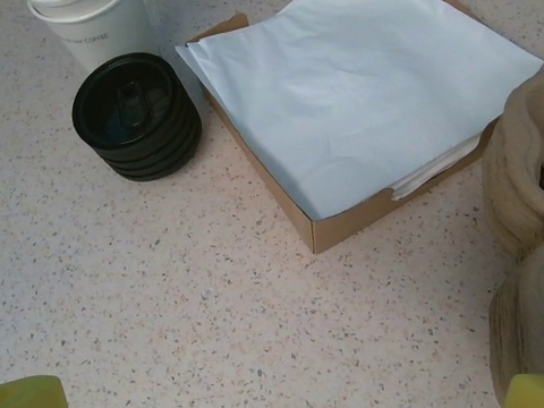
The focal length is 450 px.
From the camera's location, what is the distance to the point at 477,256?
32.7cm

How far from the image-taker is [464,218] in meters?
0.343

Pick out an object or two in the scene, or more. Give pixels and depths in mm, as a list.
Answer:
- napkin box (359, 81): 365 mm

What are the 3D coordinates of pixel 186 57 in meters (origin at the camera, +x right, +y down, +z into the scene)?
(-0.069, -0.117, 0.364)

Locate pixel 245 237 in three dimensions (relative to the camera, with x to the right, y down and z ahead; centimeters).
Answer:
(-2.1, 2.7, 35.9)

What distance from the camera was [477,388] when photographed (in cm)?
28.5

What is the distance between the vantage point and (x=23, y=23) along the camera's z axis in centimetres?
52.0

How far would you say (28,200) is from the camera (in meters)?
0.403

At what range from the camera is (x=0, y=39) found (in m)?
0.512

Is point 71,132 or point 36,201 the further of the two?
point 71,132

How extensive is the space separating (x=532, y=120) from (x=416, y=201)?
11.1cm

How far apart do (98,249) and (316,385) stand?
0.687ft

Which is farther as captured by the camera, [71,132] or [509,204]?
[71,132]

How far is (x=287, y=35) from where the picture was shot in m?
0.402

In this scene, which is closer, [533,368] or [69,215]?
[533,368]

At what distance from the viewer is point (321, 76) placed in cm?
37.3

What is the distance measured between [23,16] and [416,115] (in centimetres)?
46.4

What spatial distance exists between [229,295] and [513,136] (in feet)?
0.721
